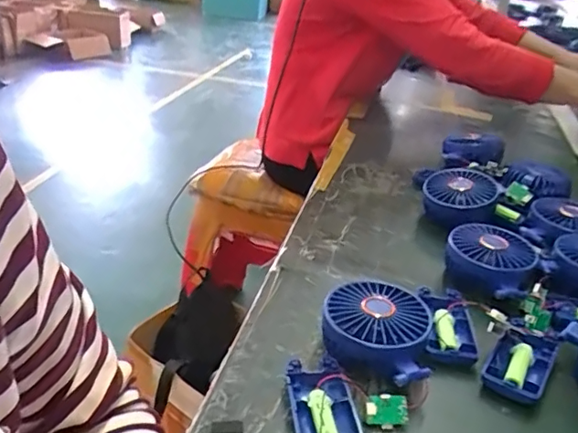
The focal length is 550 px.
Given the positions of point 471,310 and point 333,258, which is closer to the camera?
point 471,310

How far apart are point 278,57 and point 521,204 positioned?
54.0 centimetres

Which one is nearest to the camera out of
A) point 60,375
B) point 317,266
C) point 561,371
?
point 60,375

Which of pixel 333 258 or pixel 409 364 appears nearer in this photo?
pixel 409 364

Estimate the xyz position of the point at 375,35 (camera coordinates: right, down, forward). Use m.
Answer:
(0.146, -0.306, 0.935)

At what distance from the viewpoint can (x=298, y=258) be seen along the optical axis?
590 millimetres

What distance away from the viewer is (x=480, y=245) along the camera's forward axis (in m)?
0.566

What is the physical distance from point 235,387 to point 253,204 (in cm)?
75.0

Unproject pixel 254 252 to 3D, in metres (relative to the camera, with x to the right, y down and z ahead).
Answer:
(-0.099, 0.104, 1.603)

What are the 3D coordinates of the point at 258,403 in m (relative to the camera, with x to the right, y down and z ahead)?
(-0.023, 0.141, 0.418)

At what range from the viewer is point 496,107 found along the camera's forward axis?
102.2 centimetres

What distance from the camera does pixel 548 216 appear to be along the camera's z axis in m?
0.645

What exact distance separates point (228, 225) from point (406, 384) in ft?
2.682

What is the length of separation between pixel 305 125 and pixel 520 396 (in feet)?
2.354

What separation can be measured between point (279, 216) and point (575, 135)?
0.575 m

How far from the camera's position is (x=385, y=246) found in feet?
2.053

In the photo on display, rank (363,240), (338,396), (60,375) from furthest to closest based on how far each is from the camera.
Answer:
1. (363,240)
2. (338,396)
3. (60,375)

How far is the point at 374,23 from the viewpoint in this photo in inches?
36.75

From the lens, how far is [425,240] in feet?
2.102

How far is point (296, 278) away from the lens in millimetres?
560

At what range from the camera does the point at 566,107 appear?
3.158ft

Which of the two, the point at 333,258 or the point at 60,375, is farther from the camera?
the point at 333,258

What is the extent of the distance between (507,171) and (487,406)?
44.7 centimetres
